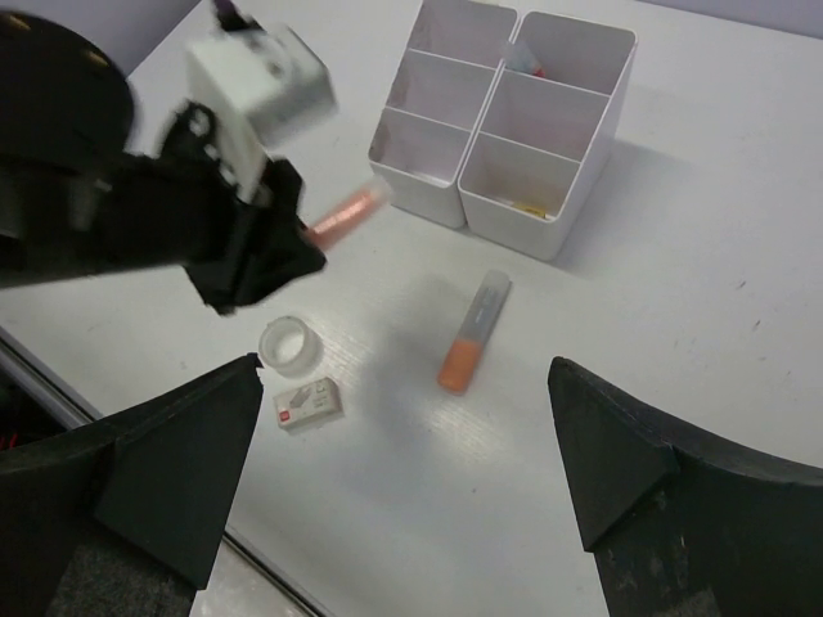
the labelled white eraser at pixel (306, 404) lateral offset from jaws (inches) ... left 4
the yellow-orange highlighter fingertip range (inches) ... 11
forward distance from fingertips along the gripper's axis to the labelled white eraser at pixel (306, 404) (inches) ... 5
